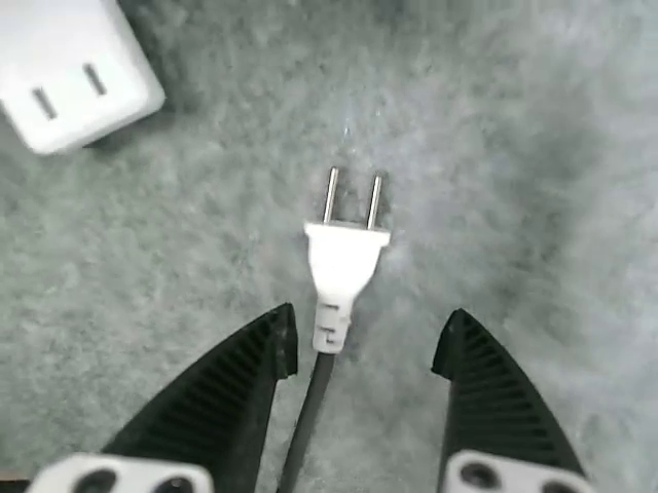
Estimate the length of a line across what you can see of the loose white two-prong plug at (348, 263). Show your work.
True size: about 2.2 cm
Opposite edges: (308, 246), (372, 274)
Size in pixels = sqrt((372 - 308)^2 + (274 - 246)^2) = 70 px
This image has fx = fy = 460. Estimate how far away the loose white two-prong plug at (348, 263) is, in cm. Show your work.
Depth = focal length * true size / size in pixels = 460 * 2.2 / 70 = 14.5 cm
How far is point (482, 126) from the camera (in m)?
0.143
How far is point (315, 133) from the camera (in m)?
0.136
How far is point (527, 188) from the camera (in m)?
0.151
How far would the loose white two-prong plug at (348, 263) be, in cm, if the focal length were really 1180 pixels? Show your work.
Depth = focal length * true size / size in pixels = 1180 * 2.2 / 70 = 37.1 cm
